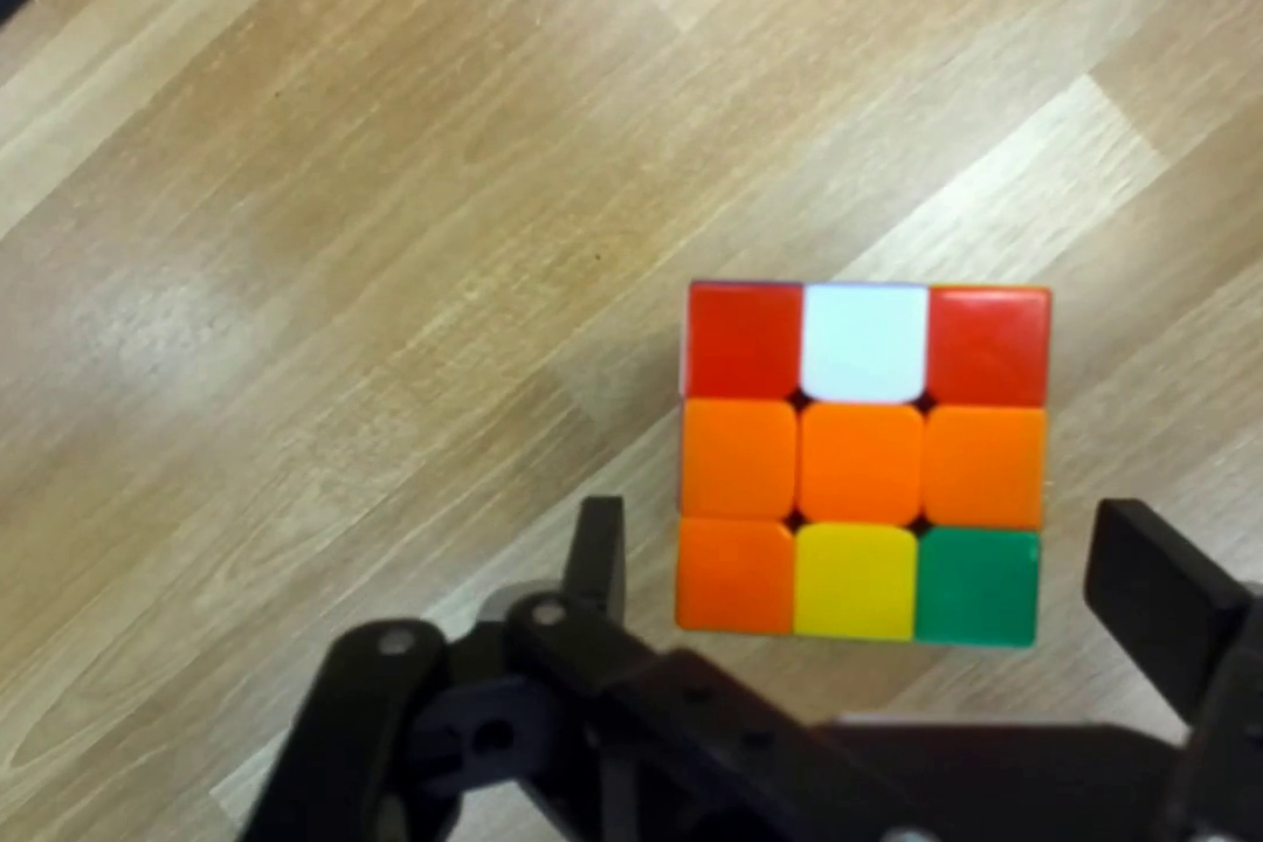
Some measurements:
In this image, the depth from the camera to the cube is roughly 13.8cm.
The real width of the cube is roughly 5.7cm.
